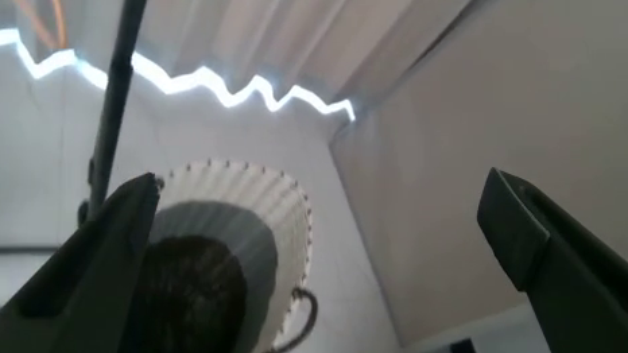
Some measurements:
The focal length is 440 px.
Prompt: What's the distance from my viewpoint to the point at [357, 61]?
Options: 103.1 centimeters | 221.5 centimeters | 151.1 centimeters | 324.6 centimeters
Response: 151.1 centimeters

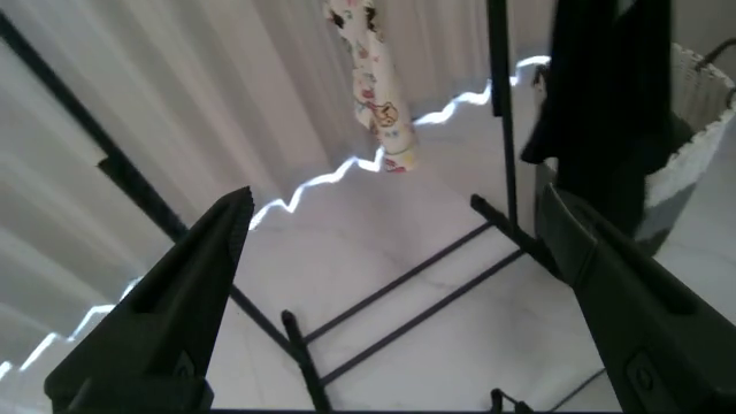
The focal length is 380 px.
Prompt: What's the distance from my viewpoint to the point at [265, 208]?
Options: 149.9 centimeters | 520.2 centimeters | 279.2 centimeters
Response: 149.9 centimeters

